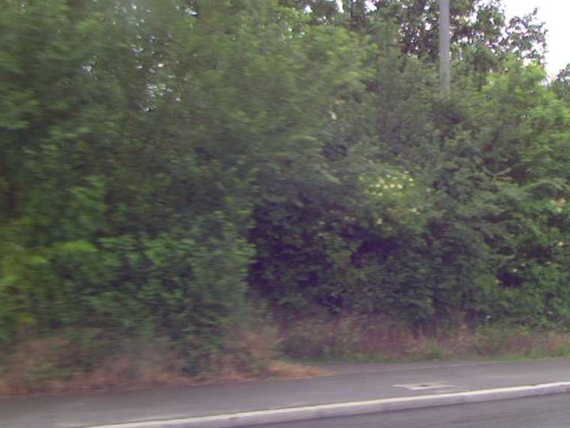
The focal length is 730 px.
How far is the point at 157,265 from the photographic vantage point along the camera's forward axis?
10555 mm

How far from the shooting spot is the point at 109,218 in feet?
34.2

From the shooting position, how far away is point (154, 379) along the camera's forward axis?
10119 millimetres

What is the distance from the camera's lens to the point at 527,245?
15938 millimetres

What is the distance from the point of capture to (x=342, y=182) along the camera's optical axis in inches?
577

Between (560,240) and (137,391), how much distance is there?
1014 centimetres

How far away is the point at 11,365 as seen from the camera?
369 inches

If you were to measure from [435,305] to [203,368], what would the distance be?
21.2ft

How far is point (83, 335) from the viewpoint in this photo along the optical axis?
32.5 ft

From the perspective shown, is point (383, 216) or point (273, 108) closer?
point (273, 108)

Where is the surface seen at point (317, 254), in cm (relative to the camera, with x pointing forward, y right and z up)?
(1513, 69, -82)

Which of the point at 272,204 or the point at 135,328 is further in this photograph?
the point at 272,204

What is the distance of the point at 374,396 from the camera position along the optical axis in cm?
849

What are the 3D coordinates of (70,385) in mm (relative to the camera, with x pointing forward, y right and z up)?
(9538, -2724, -2115)

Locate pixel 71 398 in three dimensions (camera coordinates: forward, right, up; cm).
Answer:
(1001, -285, -239)

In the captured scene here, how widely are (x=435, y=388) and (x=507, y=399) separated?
0.99 meters

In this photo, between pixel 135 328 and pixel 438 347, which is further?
pixel 438 347

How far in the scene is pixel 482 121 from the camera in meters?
16.2

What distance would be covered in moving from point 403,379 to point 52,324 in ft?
15.7

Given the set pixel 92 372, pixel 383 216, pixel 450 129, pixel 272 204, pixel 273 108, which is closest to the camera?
pixel 92 372

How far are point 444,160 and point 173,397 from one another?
750 cm

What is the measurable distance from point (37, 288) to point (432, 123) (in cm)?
981

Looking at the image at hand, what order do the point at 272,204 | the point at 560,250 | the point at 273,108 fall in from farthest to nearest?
the point at 560,250, the point at 272,204, the point at 273,108
